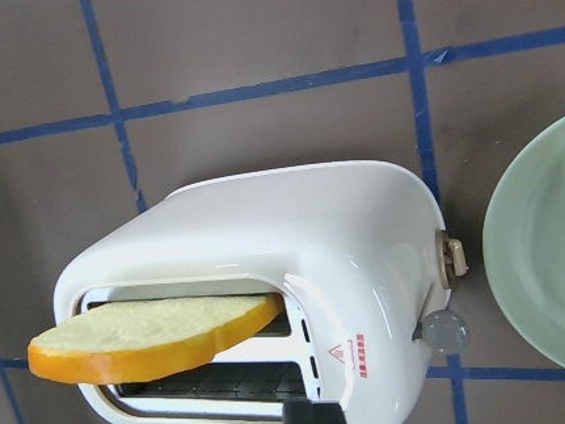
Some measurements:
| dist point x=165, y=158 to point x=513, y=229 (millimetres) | 274 |
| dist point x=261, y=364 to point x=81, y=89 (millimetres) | 284 |
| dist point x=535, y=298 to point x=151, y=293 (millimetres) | 266 |
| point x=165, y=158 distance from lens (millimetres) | 502 |
